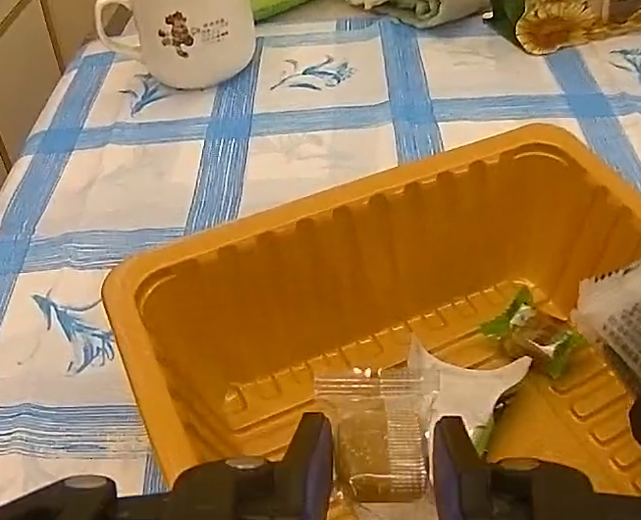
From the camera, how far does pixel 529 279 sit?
1.106 ft

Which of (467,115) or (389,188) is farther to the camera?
(467,115)

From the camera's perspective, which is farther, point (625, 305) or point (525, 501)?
point (625, 305)

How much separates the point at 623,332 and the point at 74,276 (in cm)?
27.8

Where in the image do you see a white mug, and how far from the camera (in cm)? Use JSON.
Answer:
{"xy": [189, 16], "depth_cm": 44.3}

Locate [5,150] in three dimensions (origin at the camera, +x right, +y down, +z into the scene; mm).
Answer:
(-523, -178, 1124)

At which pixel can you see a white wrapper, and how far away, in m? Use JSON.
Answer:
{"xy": [463, 383], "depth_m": 0.274}

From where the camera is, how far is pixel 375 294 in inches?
12.42

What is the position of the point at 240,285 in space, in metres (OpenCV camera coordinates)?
(-0.032, 0.010, 0.289)

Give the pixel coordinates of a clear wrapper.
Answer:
[379, 451]

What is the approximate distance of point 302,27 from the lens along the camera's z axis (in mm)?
544

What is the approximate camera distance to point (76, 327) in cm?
34.4

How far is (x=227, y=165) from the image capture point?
426 mm

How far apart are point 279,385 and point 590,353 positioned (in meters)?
0.136

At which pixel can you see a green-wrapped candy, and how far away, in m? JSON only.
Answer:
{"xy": [527, 329], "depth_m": 0.301}

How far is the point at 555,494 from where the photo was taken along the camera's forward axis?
0.091m

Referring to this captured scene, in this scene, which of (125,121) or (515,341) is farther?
(125,121)

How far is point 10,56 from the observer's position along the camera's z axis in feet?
3.713

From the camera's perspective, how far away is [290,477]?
0.106m

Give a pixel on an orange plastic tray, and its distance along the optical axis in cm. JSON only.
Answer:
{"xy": [307, 241], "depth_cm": 29.2}

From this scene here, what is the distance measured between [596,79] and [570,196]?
20.1cm

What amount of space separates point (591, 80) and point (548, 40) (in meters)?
0.050
